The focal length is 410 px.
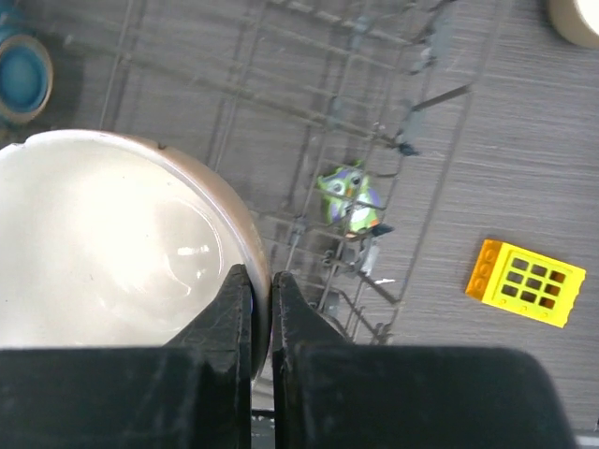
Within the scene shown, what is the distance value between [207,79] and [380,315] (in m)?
0.300

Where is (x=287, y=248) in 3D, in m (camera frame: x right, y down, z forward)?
(-0.012, 0.024, 0.415)

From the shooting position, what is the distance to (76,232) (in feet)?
0.529

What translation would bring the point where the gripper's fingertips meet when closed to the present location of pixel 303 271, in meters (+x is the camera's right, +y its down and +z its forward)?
(0.017, 0.029, 0.272)

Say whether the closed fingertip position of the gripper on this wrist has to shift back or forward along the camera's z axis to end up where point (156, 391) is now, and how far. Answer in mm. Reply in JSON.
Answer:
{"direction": "back", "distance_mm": 117}

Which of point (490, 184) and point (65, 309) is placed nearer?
point (65, 309)

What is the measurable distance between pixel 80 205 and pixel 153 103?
25.7 centimetres

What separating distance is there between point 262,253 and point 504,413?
98 mm

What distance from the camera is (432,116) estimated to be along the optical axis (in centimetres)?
42.5

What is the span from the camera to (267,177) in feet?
1.334

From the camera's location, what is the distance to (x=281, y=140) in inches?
15.95

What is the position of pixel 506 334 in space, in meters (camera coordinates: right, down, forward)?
(0.230, 0.122, 0.461)

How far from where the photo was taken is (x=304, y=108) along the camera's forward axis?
0.405 m

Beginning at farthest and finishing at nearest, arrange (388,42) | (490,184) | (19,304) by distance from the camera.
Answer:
(490,184) → (388,42) → (19,304)

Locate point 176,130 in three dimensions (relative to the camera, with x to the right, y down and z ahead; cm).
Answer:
(-12.1, -9.2, 39.0)

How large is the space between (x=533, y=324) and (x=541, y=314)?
0.142ft

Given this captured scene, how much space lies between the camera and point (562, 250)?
460mm

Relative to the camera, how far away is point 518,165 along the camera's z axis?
443 mm

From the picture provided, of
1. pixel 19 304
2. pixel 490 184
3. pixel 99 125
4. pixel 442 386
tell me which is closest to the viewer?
pixel 442 386

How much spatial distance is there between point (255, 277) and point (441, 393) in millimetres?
89

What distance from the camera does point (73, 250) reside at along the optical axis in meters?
0.163

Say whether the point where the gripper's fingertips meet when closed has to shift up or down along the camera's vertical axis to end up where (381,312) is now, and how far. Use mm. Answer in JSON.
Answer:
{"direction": "down", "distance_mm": 75}

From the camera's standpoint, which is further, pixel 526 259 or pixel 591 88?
pixel 591 88

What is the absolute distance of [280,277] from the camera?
13.1 centimetres

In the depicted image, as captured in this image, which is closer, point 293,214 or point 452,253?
point 293,214

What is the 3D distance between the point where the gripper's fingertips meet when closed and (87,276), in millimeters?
82

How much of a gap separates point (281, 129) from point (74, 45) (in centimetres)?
21.1
